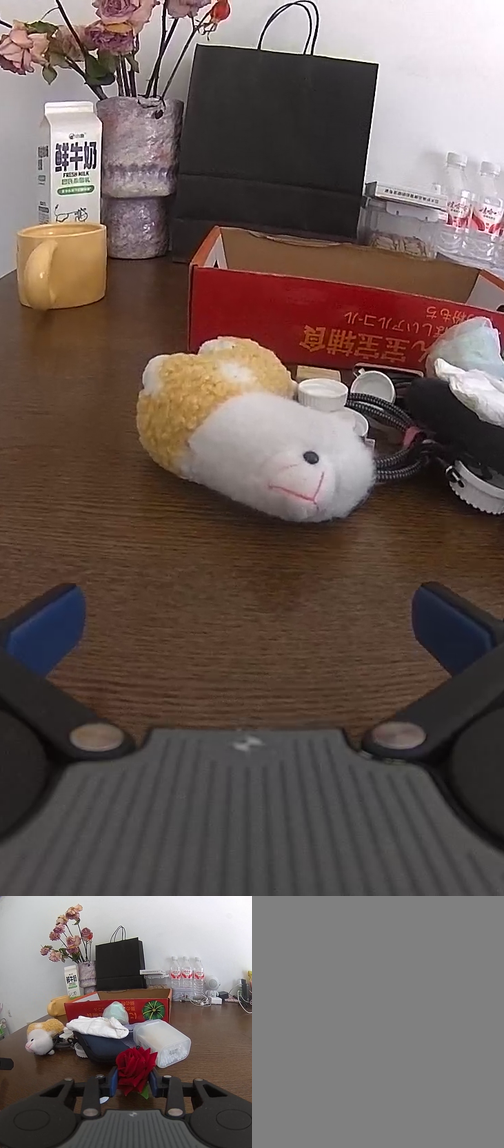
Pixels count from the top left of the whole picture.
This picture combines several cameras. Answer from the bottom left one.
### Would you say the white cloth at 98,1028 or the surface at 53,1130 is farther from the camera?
The white cloth at 98,1028.

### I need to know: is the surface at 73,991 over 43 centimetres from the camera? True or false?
True.

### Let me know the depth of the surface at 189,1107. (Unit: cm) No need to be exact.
Approx. 13 centimetres.

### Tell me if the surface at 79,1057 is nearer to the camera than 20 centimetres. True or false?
False.

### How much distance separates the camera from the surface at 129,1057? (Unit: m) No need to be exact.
Approx. 0.13 metres.

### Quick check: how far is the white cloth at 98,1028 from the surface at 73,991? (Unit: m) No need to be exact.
Approx. 0.61 metres.

